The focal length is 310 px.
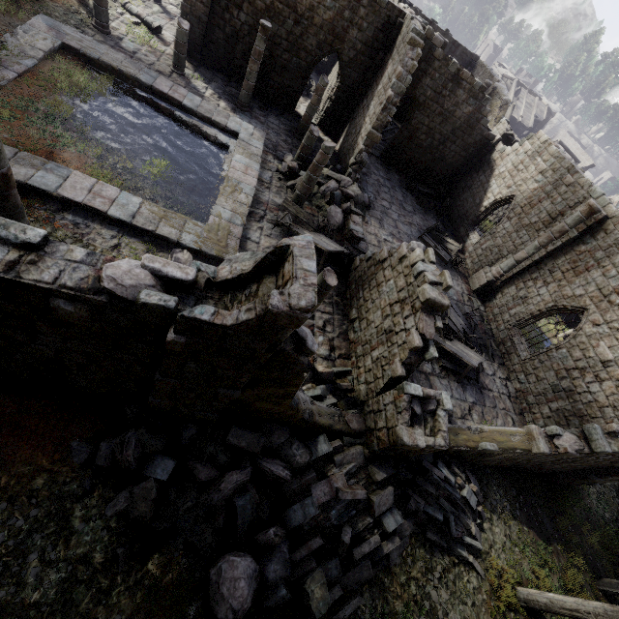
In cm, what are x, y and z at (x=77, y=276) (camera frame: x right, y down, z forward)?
(-282, -41, 377)

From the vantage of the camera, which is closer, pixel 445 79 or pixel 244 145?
pixel 244 145

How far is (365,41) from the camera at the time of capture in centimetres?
1695

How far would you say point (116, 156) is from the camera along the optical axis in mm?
11375

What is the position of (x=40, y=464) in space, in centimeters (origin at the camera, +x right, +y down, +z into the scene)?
(-501, 289, 575)

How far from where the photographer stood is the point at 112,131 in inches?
474

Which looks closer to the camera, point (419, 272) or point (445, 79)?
point (419, 272)

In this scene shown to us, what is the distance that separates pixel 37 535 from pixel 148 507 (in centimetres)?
170

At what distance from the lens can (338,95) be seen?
1903 centimetres

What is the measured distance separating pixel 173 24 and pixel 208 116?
371 inches

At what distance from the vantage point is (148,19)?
1667 centimetres

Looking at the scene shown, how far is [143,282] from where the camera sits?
385 cm

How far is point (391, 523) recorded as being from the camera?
786cm

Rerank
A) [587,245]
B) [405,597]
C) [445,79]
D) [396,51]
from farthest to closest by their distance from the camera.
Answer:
[445,79]
[396,51]
[587,245]
[405,597]

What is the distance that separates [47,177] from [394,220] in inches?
628

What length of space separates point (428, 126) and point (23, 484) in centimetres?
2490

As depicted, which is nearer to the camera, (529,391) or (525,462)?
(525,462)

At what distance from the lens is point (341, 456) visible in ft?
25.7

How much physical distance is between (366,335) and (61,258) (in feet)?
28.2

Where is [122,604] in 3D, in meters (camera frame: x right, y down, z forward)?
(-3.18, 5.02, 5.26)

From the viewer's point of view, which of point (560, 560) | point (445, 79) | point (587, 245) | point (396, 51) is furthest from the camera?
point (445, 79)

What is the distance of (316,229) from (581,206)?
40.7 feet

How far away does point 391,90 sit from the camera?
14.8m
